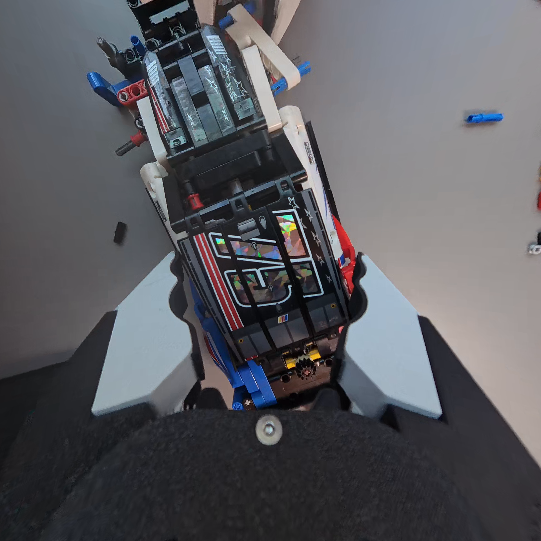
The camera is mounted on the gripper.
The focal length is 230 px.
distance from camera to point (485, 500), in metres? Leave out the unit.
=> 0.043
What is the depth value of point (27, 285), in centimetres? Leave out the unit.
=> 18.4
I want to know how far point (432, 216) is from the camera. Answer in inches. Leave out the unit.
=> 7.2
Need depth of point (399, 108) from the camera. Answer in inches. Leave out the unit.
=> 6.5
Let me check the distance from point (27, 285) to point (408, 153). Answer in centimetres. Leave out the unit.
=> 31.9
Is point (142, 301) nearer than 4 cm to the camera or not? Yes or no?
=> no
